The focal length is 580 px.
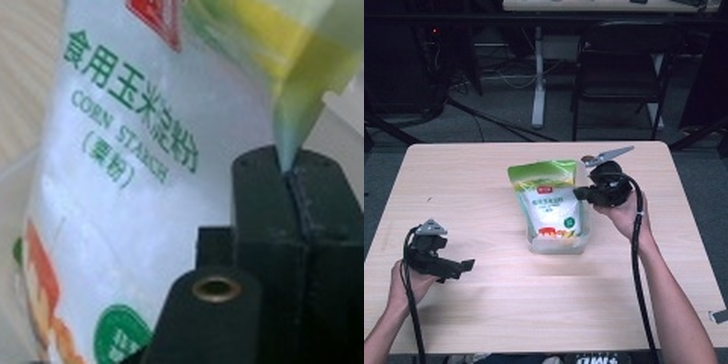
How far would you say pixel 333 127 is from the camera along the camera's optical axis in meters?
0.270

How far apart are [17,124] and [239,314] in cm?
24.9

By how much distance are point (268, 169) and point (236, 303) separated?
0.133ft

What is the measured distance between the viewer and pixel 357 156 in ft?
0.857

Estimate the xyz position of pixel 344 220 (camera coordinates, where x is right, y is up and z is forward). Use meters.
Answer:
(0.024, -0.006, 0.083)

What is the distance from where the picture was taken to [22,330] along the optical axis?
0.246m

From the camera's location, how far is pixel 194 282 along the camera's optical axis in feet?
0.242

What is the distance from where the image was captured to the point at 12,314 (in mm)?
250

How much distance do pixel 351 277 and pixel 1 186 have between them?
0.172 meters

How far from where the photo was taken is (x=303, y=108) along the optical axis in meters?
0.106

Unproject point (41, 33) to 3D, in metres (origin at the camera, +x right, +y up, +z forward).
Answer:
(-0.076, 0.082, 0.323)

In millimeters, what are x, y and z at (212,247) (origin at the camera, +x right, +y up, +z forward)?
(5, -10, 92)

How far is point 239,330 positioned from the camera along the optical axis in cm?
6.5

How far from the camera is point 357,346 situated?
7.7 centimetres

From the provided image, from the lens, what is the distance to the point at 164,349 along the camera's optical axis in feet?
0.206
